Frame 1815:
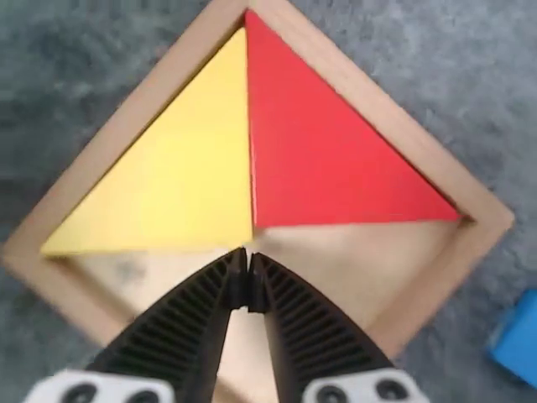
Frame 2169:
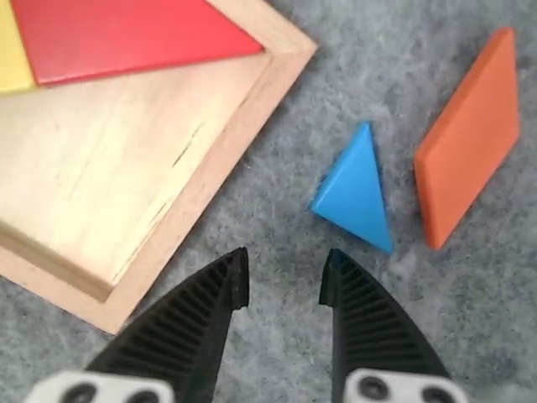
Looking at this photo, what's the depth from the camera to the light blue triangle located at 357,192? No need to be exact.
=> The estimated depth of the light blue triangle located at 357,192 from the camera is 13 centimeters.
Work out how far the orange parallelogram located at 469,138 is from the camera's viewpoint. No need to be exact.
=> The camera is separated from the orange parallelogram located at 469,138 by 12 centimeters.
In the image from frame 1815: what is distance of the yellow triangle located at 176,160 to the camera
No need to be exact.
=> The depth of the yellow triangle located at 176,160 is 12 centimeters.
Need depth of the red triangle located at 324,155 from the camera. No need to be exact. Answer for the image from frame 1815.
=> The image puts the red triangle located at 324,155 at a depth of 13 centimeters.
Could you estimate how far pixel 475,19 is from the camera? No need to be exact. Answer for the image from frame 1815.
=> Looking through the camera, pixel 475,19 is about 13 centimeters away.
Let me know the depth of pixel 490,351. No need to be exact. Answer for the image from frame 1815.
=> In camera coordinates, pixel 490,351 has a depth of 13 centimeters.
